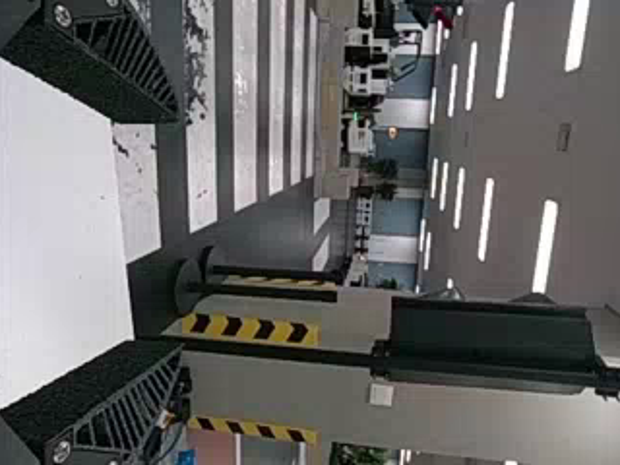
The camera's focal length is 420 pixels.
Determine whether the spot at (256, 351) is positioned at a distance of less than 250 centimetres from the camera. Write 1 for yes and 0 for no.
1
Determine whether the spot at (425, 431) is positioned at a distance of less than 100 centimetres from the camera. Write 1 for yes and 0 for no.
0
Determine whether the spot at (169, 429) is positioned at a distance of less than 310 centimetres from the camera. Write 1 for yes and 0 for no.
1
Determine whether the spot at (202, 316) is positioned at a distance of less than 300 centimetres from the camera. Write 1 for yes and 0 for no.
1
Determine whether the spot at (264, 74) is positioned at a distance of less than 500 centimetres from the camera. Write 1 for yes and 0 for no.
1
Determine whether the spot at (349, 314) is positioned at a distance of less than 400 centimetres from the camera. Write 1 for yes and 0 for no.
1
